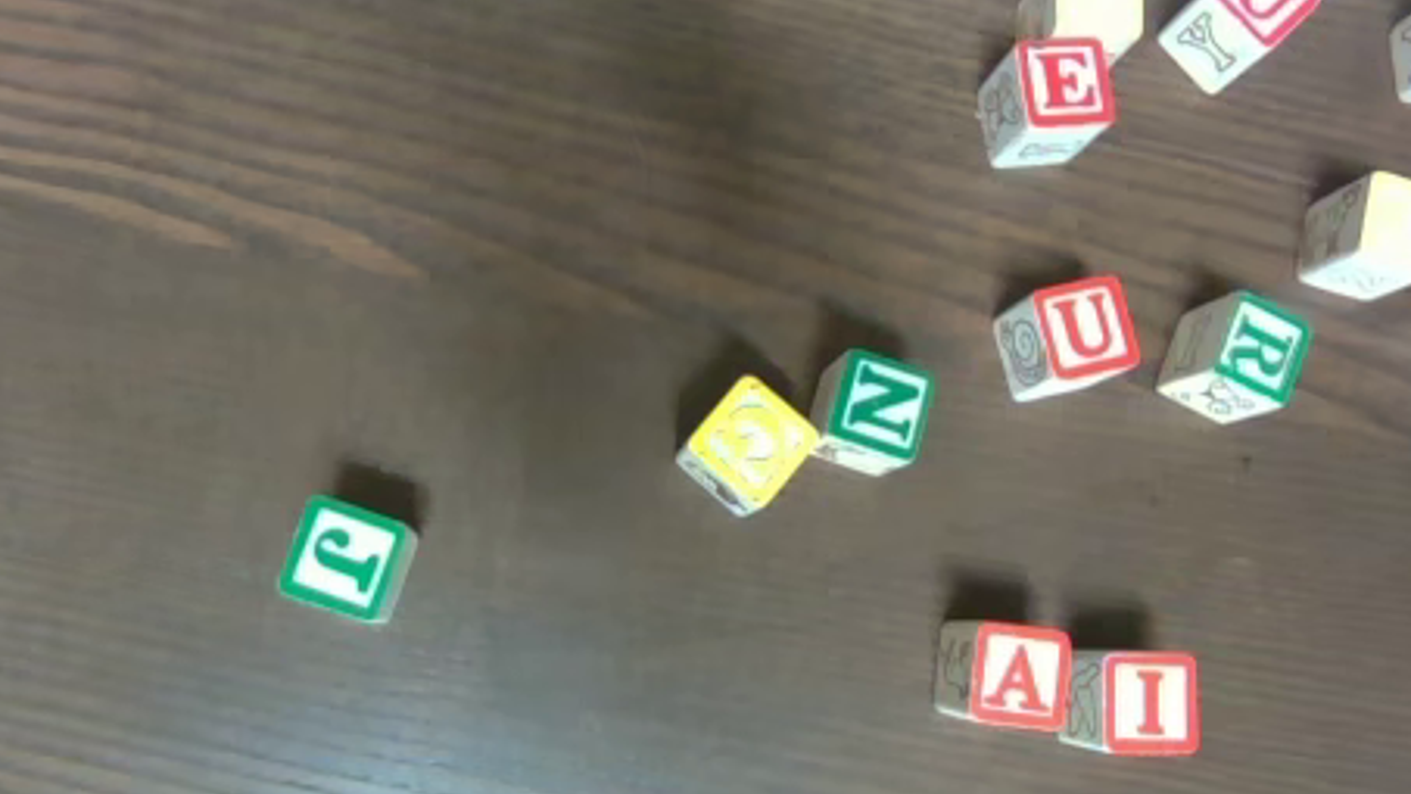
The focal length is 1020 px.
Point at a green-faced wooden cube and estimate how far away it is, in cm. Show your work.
Pixel: (356, 546)
Endpoints: (295, 543), (404, 579)
Size in the image = sqrt((404 - 295)**2 + (579 - 543)**2) = 115 px
Real size ~ 3.2 cm
Distance from the camera = focal length * real size / size in the image = 1020 * 3.2 / 115 = 28.4 cm
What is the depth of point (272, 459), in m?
0.321
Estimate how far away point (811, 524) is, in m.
0.335
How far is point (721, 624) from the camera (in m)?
0.329
